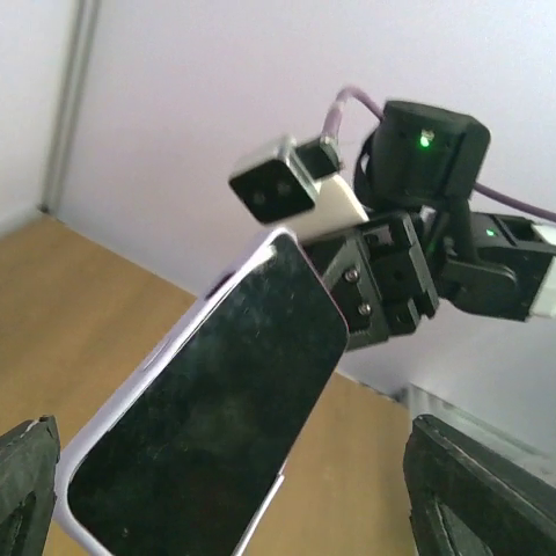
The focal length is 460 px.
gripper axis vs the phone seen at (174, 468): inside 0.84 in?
no
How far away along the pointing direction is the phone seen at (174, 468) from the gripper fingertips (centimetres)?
3.3 cm
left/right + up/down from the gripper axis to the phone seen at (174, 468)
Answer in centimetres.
left 1.7 cm and down 4.3 cm
